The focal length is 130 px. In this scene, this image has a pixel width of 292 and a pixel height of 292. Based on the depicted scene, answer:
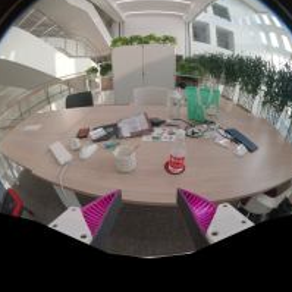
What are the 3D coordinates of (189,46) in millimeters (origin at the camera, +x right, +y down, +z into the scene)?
(2252, -5190, 4833)

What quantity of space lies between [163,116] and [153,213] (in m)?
0.897

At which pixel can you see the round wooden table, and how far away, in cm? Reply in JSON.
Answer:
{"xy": [206, 176], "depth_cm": 46.5}

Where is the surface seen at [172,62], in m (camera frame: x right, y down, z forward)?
(0.597, -1.930, 2.460)

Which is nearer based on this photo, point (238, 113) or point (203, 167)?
point (203, 167)

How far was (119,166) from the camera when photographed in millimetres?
487

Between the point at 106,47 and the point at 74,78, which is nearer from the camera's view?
the point at 74,78

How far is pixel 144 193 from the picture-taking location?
422mm

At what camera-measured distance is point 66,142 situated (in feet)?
2.242

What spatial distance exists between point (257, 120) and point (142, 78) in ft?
8.476

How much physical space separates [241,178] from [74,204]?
1.126 m

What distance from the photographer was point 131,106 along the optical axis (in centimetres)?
118.5

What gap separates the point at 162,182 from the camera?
17.99 inches

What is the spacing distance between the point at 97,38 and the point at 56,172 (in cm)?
682.0

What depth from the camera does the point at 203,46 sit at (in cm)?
459.2

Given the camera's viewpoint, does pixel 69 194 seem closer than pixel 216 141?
No

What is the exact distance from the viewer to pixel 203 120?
2.842 feet

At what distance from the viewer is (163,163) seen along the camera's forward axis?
0.543 meters
